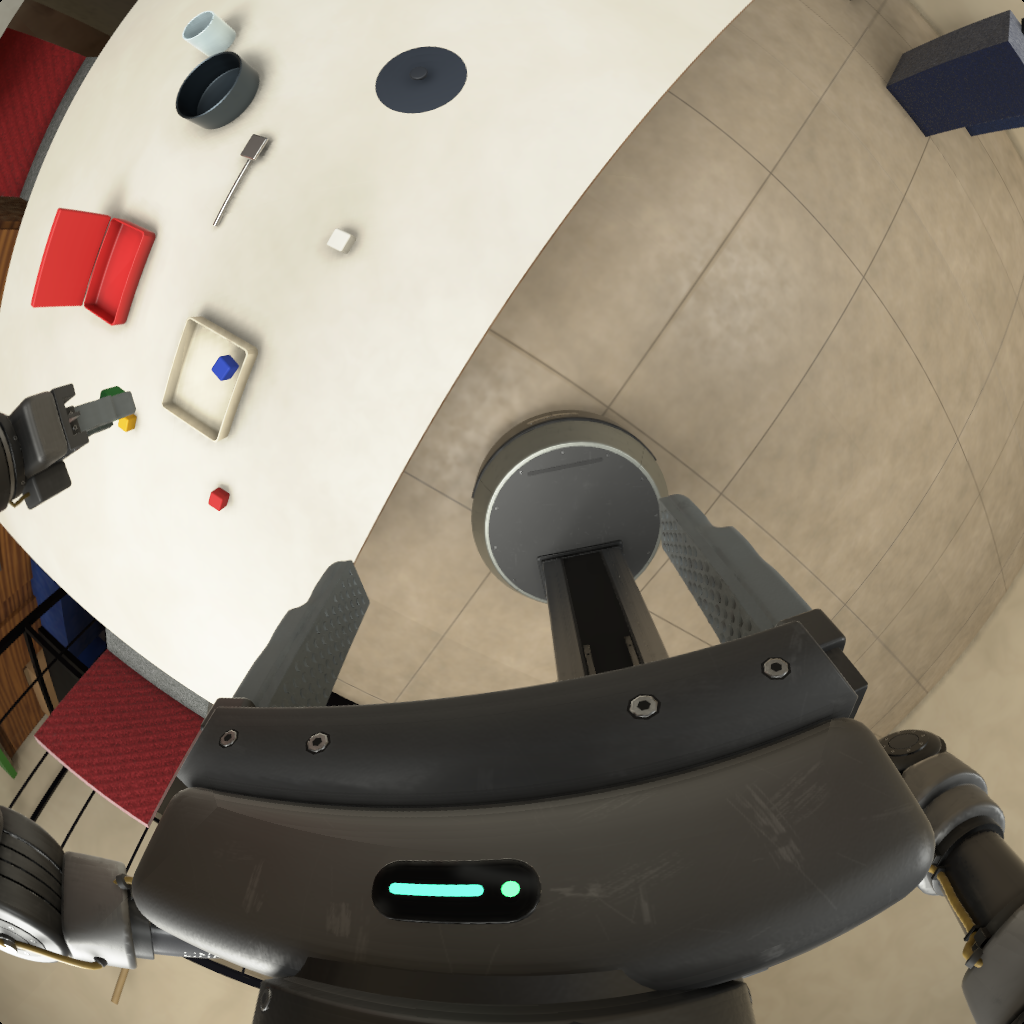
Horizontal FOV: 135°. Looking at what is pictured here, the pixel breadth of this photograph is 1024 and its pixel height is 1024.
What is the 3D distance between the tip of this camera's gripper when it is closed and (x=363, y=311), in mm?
440

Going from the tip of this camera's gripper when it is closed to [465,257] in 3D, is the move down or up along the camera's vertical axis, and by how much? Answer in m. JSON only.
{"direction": "up", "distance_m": 0.309}

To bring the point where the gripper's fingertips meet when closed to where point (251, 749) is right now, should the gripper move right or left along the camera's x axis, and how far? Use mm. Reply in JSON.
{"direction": "left", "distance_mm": 42}

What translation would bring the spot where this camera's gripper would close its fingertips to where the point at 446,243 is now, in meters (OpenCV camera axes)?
(-0.073, -0.326, 0.283)

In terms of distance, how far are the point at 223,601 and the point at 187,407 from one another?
33.8 cm

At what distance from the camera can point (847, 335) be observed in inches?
44.13

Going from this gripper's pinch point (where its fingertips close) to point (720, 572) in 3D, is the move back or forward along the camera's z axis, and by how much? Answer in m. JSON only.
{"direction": "back", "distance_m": 0.054}

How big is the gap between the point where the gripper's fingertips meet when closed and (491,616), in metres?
1.437

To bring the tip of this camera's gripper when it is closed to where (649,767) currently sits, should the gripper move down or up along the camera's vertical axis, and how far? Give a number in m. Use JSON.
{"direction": "down", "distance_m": 0.016}

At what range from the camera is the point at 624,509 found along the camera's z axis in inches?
43.31

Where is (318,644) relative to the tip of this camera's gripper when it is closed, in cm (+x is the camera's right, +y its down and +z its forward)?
(-5.4, 2.4, -3.7)

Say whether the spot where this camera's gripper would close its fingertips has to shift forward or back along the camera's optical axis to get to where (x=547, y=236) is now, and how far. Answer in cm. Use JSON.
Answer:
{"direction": "forward", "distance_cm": 28.1}

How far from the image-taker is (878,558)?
4.880 ft

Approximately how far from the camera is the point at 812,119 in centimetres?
79.8

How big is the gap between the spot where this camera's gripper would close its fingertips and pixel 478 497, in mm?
986

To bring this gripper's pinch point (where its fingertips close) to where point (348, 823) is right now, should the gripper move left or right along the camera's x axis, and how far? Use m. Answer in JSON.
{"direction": "left", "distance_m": 0.019}

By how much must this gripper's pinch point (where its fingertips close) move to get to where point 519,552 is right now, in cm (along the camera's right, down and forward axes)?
(2.2, 9.2, 99.5)

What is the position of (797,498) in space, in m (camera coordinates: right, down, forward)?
(1.051, -0.050, 1.367)

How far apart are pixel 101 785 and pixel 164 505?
1.087 metres

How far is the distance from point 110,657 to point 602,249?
2.140 meters
